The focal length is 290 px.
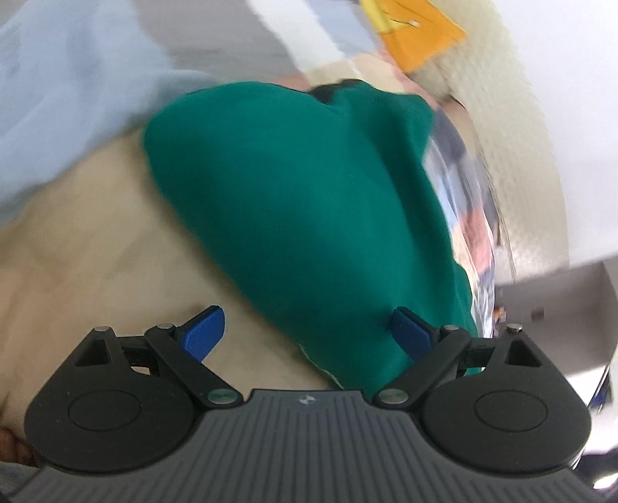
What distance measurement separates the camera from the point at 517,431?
0.129 feet

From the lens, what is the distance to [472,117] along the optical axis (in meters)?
0.978

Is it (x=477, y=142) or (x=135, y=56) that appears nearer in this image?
(x=135, y=56)

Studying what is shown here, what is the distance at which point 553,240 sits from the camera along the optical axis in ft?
3.636

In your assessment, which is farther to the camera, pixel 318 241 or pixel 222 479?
pixel 318 241

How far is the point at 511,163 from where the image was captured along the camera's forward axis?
101.3 centimetres

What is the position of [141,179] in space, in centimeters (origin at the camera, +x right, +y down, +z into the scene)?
(-9.6, -3.5, 14.5)

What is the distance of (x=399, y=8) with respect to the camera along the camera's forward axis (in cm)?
72.0

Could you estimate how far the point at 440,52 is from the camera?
87.5 cm

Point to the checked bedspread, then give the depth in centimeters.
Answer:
(96, 239), 11.9 centimeters

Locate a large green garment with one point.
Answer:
(309, 217)

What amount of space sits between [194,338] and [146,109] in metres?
0.141

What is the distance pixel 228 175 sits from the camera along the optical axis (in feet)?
0.450

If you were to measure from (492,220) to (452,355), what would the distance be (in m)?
1.253

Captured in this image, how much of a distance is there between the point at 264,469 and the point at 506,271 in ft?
5.434

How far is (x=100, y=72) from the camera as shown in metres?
0.120

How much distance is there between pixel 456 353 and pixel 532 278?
168.7 cm

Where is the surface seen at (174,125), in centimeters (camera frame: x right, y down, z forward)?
(-7.0, -5.9, 13.0)

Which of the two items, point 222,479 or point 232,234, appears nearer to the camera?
point 222,479

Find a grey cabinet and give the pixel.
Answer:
[560,310]
